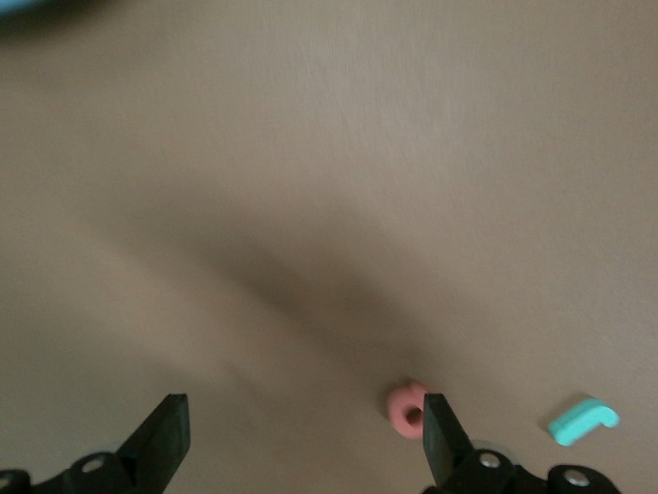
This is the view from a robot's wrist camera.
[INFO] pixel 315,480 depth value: 22 cm
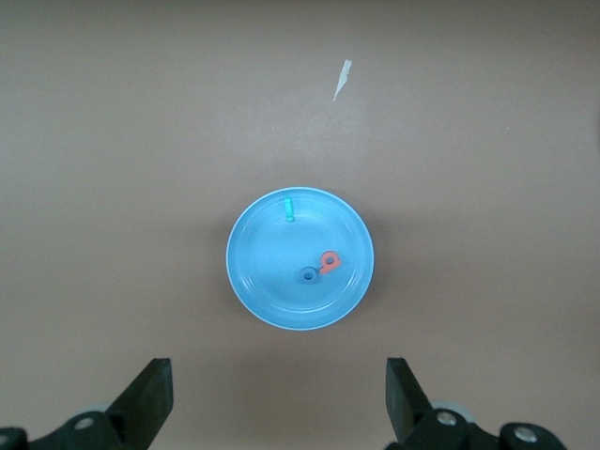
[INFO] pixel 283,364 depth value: 54 cm
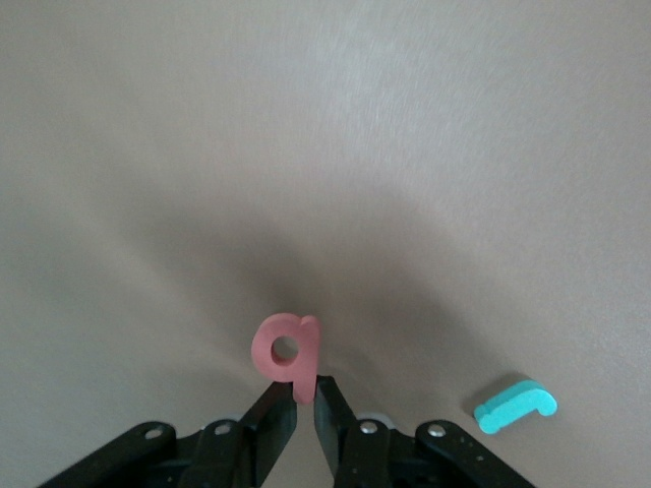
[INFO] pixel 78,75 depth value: 16 cm
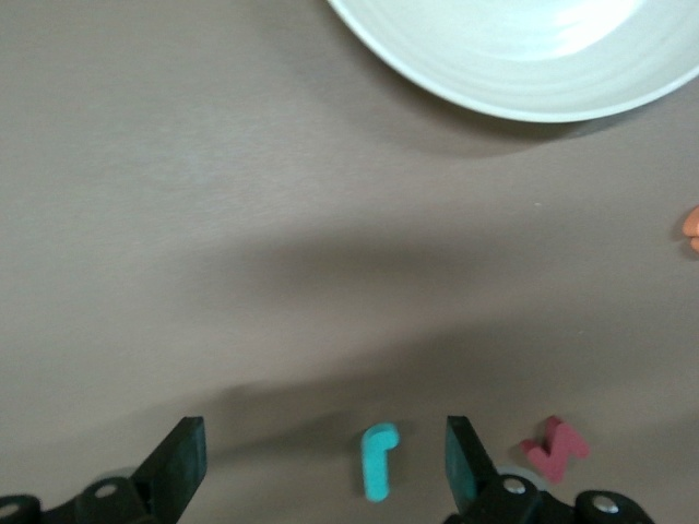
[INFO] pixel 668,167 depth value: 19 cm
